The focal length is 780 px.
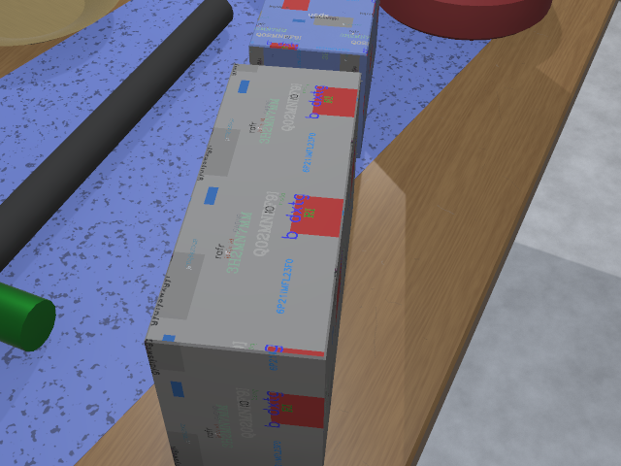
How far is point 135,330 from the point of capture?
39.8 centimetres

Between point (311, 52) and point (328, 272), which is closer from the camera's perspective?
point (328, 272)

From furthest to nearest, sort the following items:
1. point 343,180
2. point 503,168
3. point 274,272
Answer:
1. point 503,168
2. point 343,180
3. point 274,272

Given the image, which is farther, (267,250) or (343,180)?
(343,180)

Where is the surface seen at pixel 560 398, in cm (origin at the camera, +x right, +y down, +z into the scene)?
(34.4, 22.7, 107.4)

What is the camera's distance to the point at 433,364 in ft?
1.263

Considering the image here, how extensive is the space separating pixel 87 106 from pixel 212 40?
103 mm

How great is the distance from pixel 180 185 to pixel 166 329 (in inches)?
8.10

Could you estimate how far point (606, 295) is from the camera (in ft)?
3.939

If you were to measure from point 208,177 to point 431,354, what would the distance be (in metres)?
0.145

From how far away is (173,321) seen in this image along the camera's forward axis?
281 millimetres

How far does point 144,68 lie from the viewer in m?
0.514

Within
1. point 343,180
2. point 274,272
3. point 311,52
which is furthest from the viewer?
point 311,52

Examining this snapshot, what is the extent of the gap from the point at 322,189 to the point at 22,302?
160 millimetres

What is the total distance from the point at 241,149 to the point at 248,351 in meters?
0.108

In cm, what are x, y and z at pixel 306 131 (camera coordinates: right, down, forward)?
(-0.2, -4.6, 35.7)

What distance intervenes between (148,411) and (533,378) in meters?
0.836

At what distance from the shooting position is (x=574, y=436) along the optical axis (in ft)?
3.394

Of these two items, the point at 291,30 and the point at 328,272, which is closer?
the point at 328,272

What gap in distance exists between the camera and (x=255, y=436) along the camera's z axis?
0.316 m

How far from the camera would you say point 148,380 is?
14.87 inches

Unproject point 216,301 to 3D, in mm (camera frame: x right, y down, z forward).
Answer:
(-35, 25, 288)

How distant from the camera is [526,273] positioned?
48.47 inches
